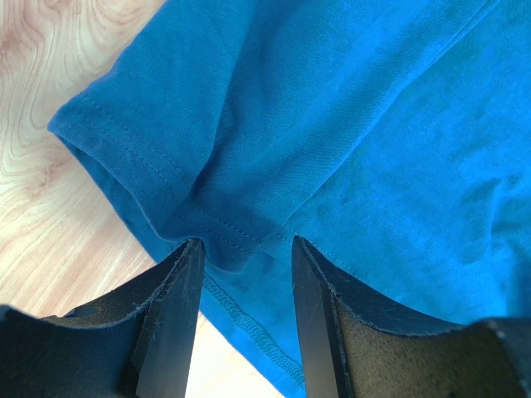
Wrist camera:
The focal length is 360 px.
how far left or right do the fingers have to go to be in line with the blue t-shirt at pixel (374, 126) For the fingers to line up with the blue t-shirt at pixel (374, 126), the hand should shift 55 millimetres right.
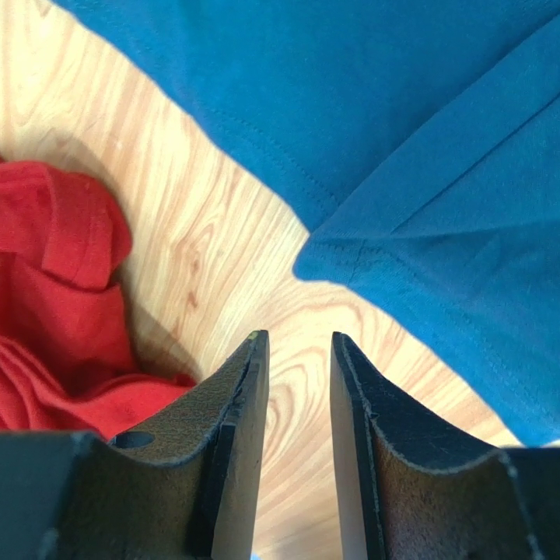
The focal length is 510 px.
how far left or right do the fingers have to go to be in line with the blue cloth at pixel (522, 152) For the fingers to line up with the blue cloth at pixel (522, 152), the hand should shift 63 millimetres right.
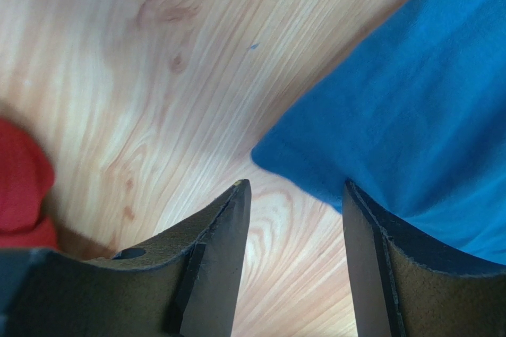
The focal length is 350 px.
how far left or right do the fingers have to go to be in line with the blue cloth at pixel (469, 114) For the fingers to line up with the blue cloth at pixel (469, 114), the hand should shift 70 millimetres right.
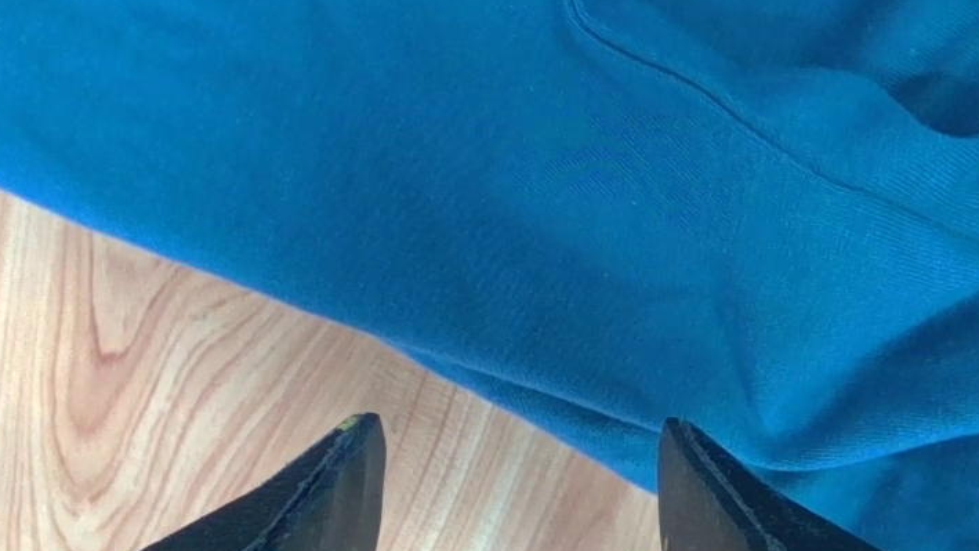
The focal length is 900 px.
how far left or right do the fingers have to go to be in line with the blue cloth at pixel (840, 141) For the fingers to line up with the blue cloth at pixel (840, 141), the hand should shift 50 millimetres right.
